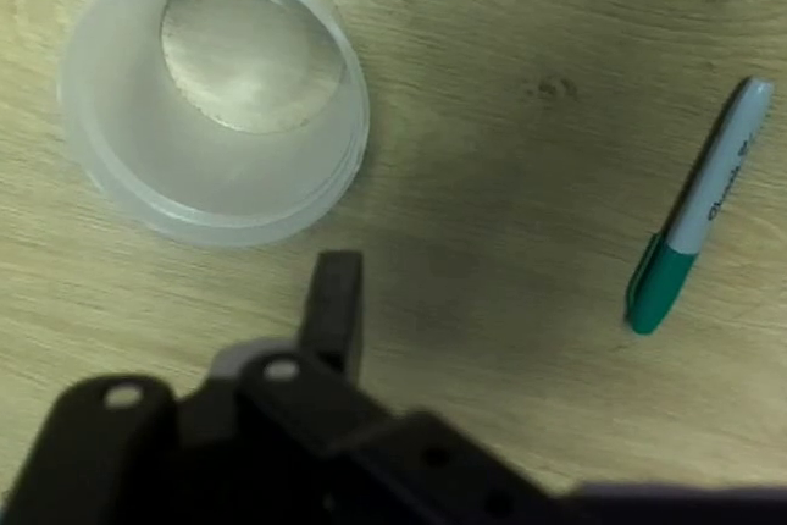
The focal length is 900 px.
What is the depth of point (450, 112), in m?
0.419
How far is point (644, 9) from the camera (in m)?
0.394
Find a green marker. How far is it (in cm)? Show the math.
Position in the image: (700, 204)
Endpoints: (632, 331), (758, 79)
Apparent span = √((758 - 632)² + (331 - 79)²) = 282 px
True span ≈ 13.8 cm
Distance = focal length · true span / apparent span = 900 · 13.8 / 282 = 44.0 cm
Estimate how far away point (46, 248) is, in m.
0.461
